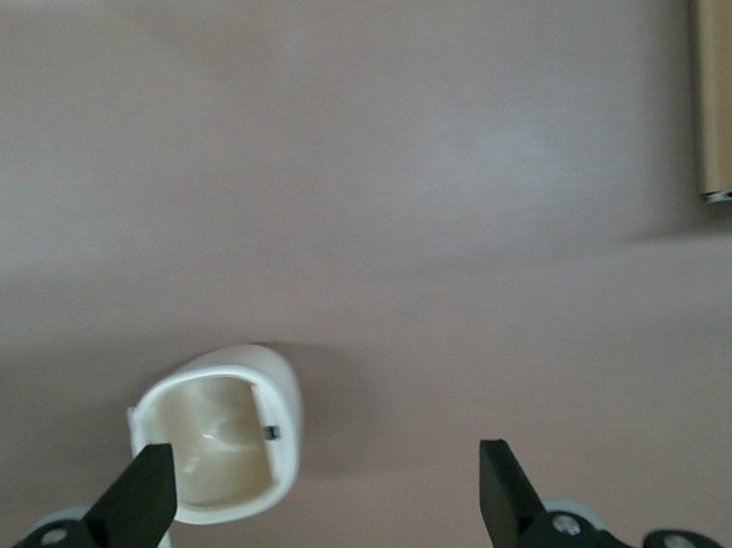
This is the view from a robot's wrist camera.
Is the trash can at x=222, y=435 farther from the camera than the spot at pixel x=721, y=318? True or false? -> False
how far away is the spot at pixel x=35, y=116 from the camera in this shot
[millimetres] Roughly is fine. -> 532 millimetres
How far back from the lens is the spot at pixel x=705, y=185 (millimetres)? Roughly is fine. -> 555 millimetres
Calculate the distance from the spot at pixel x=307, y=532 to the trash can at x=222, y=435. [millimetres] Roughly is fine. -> 174 millimetres
